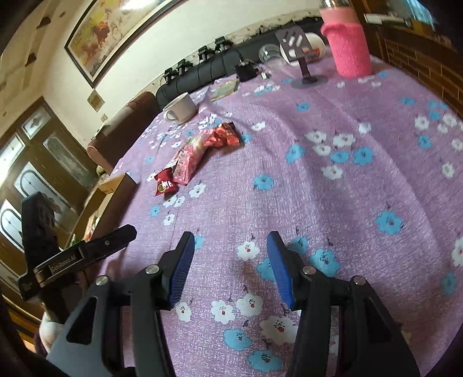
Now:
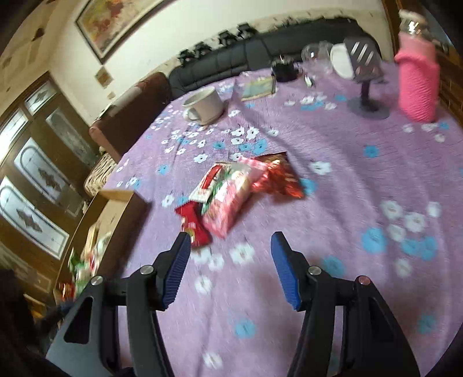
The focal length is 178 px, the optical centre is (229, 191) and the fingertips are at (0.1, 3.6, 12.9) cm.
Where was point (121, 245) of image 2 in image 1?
[114, 218]
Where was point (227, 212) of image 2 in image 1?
[188, 165]
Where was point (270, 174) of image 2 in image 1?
[215, 133]
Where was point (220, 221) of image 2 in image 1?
[183, 174]
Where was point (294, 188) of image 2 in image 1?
[232, 138]
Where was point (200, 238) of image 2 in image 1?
[170, 190]
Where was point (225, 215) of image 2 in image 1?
[186, 168]
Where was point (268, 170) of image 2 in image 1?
[214, 132]
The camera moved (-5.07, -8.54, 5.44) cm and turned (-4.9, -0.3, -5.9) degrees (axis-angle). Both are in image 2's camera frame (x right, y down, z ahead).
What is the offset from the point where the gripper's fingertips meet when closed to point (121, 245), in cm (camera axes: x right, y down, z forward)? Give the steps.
In image 1: (114, 218)
Lens distortion: too large to triangulate
Estimated depth ≈ 23.2 cm
Right of the camera ≈ -17.0 cm
Down from the camera ≈ 8.5 cm
Offset = (right, down, depth) - fingertips = (-17.0, 8.5, 23.2) - (0.1, 3.6, 12.9) = (-17.1, 4.9, 10.3) cm
If I closed now, would that point be between the fingertips? no
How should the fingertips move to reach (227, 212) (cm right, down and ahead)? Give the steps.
In image 1: (188, 165)
Lens distortion: small
With the camera's turn undone = (188, 165) rotated by (4.9, 0.3, 5.9) degrees = (192, 145)
Shift in y = 145 - 212 = -67 px
Pixels from centre = 145 - 191 = -46 px
Depth = (focal length · move down - pixels from centre · move ahead) / shift = (178 · (-8.54) - (-46) · 5.44) / (-67) = (-1520.12 - (-250.24)) / (-67) = -1269.88 / (-67) = 19.0 cm
Right of the camera = (x - centre x) · depth / focal length = (227 - 229) · 19.0 / 178 = -0.2 cm
Down from the camera = (y - centre y) · depth / focal length = (212 - 191) · 19.0 / 178 = 2.2 cm
Offset = (right, down, depth) - fingertips = (-0.2, 2.2, 19.0) - (0.1, 3.6, 12.9) = (-0.3, -1.4, 6.1) cm
If I closed now, would that point be between the fingertips? no
